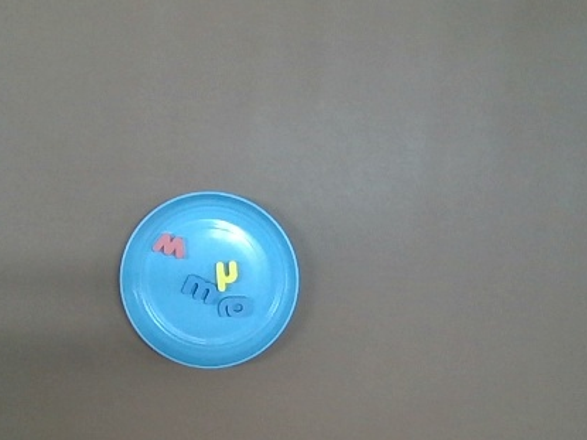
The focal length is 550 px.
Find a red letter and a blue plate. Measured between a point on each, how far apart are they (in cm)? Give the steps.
Red letter: at (169, 245), depth: about 61.7 cm
Blue plate: at (210, 275), depth: about 62.5 cm
Difference in the image plane: about 5.7 cm
Depth difference = 62.5 - 61.7 = 0.8 cm
Total distance = sqrt(difference in the image plane^2 + depth difference^2) = sqrt(5.7^2 + 0.8^2) = 5.8 cm
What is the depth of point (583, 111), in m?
0.625
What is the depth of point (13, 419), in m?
0.642
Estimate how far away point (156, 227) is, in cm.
61.4
